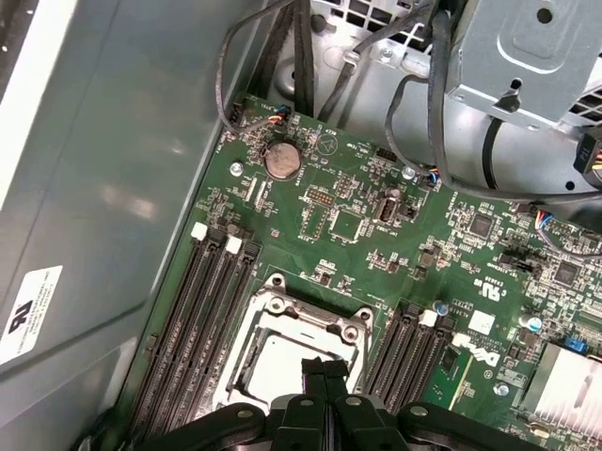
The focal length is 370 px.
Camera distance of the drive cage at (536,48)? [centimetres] 13.5 centimetres
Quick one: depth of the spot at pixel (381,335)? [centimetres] 22.1 centimetres
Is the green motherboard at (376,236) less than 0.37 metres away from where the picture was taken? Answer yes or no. Yes
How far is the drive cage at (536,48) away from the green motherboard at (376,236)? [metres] 0.118 metres
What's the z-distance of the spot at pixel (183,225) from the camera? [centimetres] 22.3 centimetres
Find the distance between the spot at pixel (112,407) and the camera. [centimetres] 22.4 centimetres
